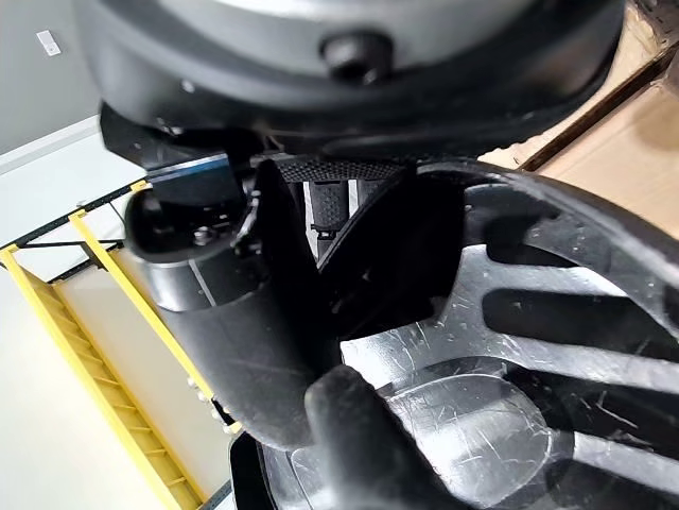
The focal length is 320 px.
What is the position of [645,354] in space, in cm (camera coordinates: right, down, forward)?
(8.4, 2.4, 8.6)

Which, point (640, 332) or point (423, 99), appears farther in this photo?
point (640, 332)

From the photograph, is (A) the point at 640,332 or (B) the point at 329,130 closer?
(B) the point at 329,130

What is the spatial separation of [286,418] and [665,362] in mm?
100

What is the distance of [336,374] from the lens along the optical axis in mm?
70

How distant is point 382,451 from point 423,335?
5.9 centimetres

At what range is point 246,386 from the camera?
6.6cm

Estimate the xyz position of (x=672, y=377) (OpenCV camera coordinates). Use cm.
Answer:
(8.9, 2.9, 8.3)

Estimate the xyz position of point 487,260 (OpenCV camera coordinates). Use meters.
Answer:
(0.043, -0.002, 0.092)

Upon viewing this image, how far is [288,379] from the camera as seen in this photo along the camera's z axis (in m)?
0.067

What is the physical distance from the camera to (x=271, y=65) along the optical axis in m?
0.044

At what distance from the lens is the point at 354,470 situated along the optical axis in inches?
2.20

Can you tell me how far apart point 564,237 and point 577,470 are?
8.4 centimetres

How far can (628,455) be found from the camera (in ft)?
0.313

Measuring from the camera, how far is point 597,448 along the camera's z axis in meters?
0.102

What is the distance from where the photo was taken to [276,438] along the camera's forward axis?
0.251ft

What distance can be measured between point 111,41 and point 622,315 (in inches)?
4.83

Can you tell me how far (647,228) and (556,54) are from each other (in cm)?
3.5

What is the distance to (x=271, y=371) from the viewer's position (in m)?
0.065

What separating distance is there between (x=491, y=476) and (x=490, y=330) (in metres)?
0.058

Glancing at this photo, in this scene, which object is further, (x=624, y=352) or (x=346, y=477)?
(x=624, y=352)
